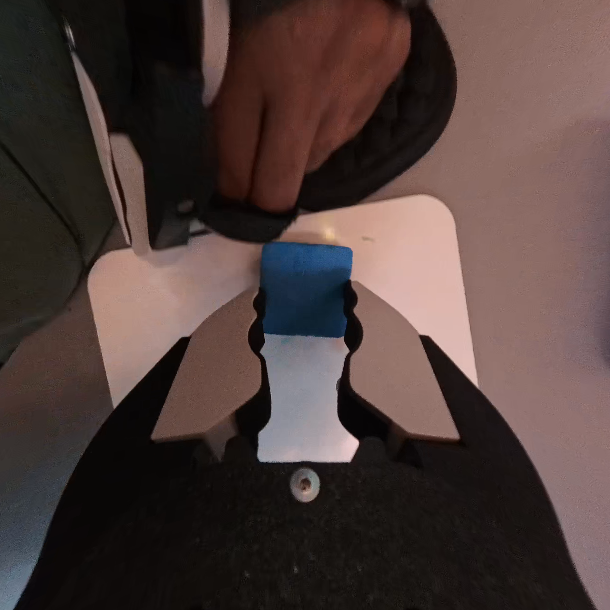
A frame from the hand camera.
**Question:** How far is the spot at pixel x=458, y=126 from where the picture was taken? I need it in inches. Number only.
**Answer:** 6.1

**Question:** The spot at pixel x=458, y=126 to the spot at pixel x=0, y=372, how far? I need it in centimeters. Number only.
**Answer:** 32.7

